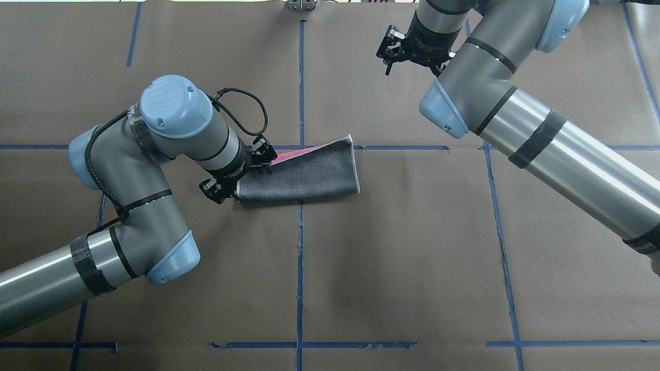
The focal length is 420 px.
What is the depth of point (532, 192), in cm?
86.1
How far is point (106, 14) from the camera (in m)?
1.02
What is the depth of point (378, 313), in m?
0.78
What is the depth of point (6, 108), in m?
0.93
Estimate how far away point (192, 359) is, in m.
0.74
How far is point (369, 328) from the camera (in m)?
0.77
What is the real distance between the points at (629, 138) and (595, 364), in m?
0.49
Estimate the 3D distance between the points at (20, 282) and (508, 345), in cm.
76.9
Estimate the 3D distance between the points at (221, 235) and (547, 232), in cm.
64.8
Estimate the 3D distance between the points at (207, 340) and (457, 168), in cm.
60.6
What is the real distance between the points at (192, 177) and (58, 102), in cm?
36.3
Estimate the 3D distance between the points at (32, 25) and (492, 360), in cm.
124.9
